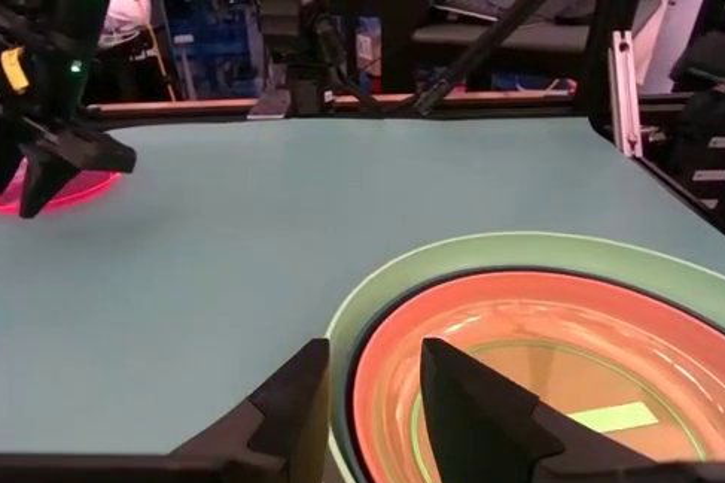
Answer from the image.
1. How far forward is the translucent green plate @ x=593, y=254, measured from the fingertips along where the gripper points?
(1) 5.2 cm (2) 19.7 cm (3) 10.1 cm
2
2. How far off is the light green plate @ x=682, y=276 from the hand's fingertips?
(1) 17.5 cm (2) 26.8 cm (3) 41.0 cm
2
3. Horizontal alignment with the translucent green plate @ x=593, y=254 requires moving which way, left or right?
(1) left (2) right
2
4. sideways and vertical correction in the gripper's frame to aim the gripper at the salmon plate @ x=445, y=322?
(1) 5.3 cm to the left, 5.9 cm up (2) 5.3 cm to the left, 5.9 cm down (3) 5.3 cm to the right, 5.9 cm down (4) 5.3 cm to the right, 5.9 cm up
3
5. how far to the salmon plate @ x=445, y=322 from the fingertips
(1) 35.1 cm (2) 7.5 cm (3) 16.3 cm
3
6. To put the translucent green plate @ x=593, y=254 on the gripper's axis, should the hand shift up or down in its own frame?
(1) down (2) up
1
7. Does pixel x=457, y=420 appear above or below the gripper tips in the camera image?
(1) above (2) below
2
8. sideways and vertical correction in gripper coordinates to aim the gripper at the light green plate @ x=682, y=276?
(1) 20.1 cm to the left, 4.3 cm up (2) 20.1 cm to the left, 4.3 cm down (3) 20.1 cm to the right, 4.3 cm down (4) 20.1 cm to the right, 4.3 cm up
3
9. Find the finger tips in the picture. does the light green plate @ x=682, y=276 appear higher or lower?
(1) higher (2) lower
1
